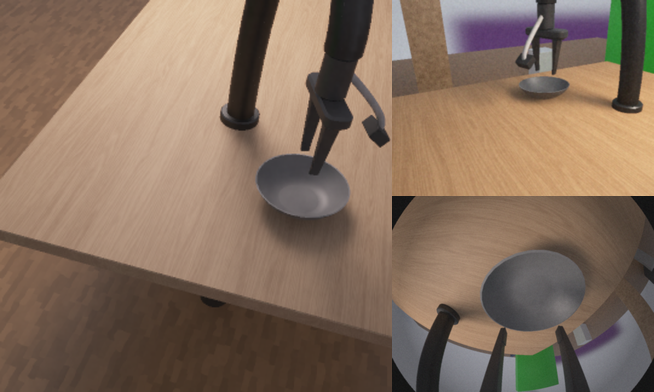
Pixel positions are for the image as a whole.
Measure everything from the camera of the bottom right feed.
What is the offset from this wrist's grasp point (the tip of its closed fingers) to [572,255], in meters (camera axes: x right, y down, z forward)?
(0.073, -0.114, 0.023)

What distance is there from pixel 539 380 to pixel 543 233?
1.974 metres

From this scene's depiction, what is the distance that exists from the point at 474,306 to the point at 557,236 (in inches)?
9.19

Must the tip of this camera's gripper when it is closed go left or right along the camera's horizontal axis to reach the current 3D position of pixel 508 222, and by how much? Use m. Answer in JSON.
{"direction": "left", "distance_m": 0.032}

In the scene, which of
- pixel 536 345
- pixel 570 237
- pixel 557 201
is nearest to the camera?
pixel 557 201

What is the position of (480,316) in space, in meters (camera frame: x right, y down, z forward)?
(-0.123, 0.064, 0.233)

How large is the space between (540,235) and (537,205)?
4.9 cm

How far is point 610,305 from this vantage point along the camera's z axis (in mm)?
1386

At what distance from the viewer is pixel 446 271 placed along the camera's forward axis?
0.455 feet

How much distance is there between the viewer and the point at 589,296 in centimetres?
19.7

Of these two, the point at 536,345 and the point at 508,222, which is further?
the point at 536,345

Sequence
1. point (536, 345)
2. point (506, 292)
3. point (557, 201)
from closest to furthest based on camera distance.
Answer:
point (557, 201) < point (506, 292) < point (536, 345)

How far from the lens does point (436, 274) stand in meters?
0.137

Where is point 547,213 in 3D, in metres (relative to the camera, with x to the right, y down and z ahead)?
(0.035, -0.116, 0.089)

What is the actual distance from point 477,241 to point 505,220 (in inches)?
2.12

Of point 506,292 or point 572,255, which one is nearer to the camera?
point 572,255

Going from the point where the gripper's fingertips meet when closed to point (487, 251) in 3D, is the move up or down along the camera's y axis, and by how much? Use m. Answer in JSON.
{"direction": "up", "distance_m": 0.114}

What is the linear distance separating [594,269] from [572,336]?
2754 mm

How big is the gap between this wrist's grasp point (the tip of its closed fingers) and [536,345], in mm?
379

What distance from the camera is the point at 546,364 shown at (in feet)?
4.603

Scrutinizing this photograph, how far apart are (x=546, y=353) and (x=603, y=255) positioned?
204.0cm

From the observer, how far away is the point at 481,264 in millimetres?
139

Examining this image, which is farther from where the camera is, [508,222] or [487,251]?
[487,251]

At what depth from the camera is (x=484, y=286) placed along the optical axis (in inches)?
4.77

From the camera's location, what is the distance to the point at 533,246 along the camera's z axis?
0.406 ft

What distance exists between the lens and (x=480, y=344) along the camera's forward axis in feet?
1.350

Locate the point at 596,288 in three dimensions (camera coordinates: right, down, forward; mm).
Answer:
(190, -15, 180)
